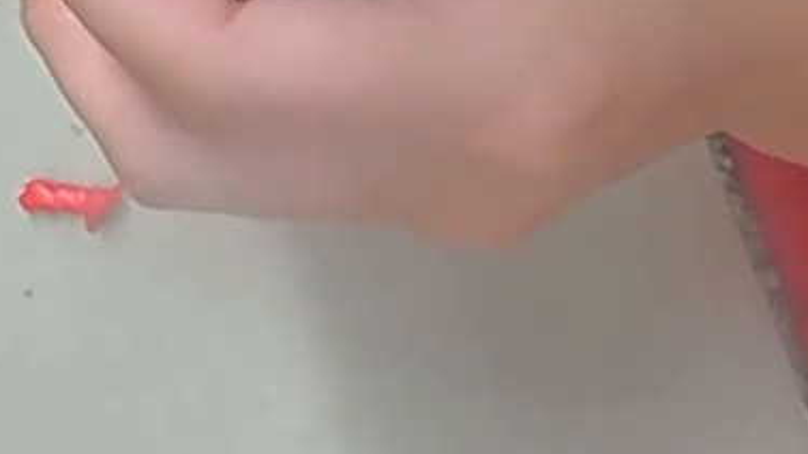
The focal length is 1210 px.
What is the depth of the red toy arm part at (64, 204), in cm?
28.0
